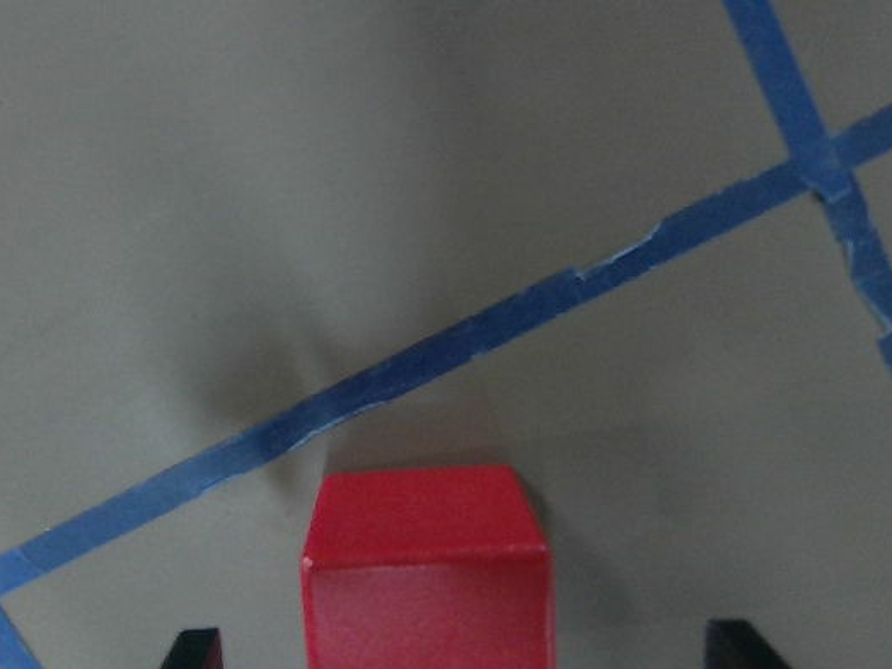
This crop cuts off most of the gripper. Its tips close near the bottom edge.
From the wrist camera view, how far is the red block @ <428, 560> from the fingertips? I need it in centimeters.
2.1

